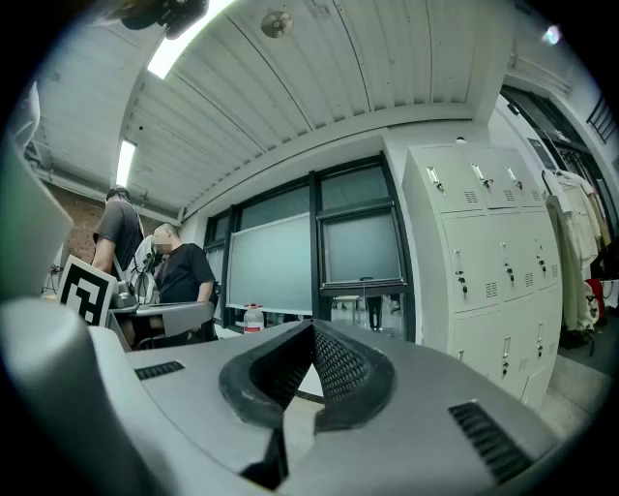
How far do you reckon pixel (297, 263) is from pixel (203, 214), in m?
2.5 m or so.
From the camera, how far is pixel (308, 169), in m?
Approximately 1.8 m.
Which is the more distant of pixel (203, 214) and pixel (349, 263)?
Pixel (203, 214) is further.
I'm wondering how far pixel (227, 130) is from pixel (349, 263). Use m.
About 2.1 m apart.
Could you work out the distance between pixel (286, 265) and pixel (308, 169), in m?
Around 1.3 m, point to point.
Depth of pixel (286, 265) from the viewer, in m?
1.8 m from the camera.
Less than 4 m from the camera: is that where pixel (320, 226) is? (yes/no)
yes
